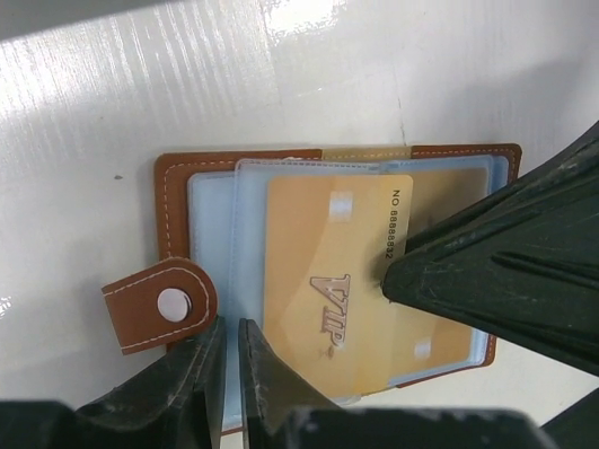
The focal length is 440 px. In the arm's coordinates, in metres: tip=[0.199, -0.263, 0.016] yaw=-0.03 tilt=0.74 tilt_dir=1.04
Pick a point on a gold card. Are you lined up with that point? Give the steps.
Gold card: at (336, 228)
Where the gripper would land if lowered straight down: (229, 322)
Offset right in the picture ≈ 0.038 m
Offset up in the picture ≈ 0.031 m
Picture right, in the arm's axes = (cos(yaw), sin(yaw)) = (cos(-0.03), sin(-0.03)) = (1.000, -0.030)
Picture up, in the arm's axes = (-sin(yaw), cos(yaw)) = (0.030, 1.000)
Move = offset right × picture right + offset up × picture up = 0.038 × (1.000, -0.030) + 0.031 × (0.030, 1.000) = (0.039, 0.030) m
New position = tip + move = (0.199, -0.263) + (0.039, 0.030) = (0.238, -0.233) m
Length of the move = √(0.039² + 0.030²) = 0.049 m
Lined up (within 0.02 m)? 0.049 ≥ 0.02, so no
